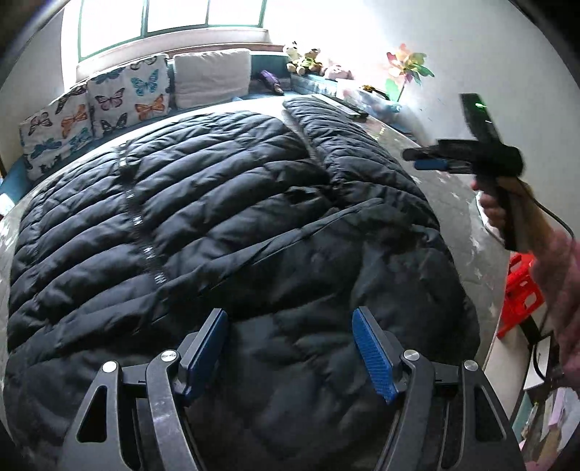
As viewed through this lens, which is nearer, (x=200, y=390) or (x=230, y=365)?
(x=200, y=390)

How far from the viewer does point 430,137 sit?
3.803 feet

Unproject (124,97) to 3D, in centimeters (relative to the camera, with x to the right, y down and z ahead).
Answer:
(-104.4, -98.7, 89.4)

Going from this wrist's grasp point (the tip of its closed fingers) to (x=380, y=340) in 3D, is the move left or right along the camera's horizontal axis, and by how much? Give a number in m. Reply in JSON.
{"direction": "right", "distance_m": 0.040}

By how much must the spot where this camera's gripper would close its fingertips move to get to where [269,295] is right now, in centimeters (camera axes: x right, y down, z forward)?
(-1.0, -0.6, 0.9)

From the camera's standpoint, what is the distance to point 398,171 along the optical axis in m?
0.24

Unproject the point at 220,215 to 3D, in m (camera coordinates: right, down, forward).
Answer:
(-0.055, -0.029, 0.181)

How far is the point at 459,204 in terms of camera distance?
33.1 centimetres

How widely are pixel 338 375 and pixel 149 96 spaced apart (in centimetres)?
170.1

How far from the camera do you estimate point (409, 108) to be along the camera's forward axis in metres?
1.17

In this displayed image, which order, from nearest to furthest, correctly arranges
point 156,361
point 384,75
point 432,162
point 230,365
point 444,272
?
point 156,361 < point 230,365 < point 444,272 < point 432,162 < point 384,75

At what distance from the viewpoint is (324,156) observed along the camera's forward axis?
0.808 feet

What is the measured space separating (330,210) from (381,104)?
1391mm

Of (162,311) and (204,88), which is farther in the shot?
(204,88)

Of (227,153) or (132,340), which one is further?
(227,153)

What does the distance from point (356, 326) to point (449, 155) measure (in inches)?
9.30

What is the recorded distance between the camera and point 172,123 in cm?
29.8

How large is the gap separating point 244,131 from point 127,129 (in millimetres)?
1342

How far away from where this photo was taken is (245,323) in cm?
13.0

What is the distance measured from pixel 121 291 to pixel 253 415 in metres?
0.13

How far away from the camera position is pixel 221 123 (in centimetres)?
28.5

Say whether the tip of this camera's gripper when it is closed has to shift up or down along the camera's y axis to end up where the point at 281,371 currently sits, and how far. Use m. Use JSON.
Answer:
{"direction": "down", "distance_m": 0.034}

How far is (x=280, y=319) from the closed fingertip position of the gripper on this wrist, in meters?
0.008

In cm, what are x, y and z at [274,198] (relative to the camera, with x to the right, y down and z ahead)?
(-1.1, -4.5, 19.2)

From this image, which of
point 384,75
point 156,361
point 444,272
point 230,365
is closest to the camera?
point 156,361

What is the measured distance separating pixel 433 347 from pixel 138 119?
1702 millimetres

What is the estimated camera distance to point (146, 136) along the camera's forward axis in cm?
27.4
